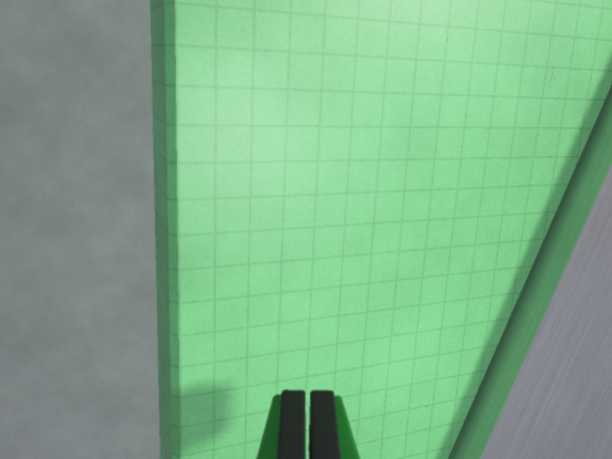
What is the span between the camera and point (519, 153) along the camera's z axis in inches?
6.83

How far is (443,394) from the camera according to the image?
0.620 feet

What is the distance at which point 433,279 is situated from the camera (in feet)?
0.573

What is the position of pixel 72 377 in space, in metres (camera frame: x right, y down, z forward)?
(-0.330, 0.210, 0.835)

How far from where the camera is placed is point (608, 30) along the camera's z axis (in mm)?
173

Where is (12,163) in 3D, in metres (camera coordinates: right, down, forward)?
(-0.365, -0.083, 0.731)

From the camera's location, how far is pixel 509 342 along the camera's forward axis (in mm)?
188

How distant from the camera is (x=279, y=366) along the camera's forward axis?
16.3 cm

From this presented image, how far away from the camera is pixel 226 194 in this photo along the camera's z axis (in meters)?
0.144

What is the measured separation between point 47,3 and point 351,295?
685mm

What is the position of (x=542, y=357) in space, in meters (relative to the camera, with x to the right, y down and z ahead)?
(0.081, 0.044, 0.197)

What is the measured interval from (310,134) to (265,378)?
6.9cm

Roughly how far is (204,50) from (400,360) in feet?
0.350

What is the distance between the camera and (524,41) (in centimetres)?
16.3

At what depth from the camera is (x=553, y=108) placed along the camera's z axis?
0.174m

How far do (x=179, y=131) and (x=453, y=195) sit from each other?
3.17 inches

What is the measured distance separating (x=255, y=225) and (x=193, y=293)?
2.3 centimetres
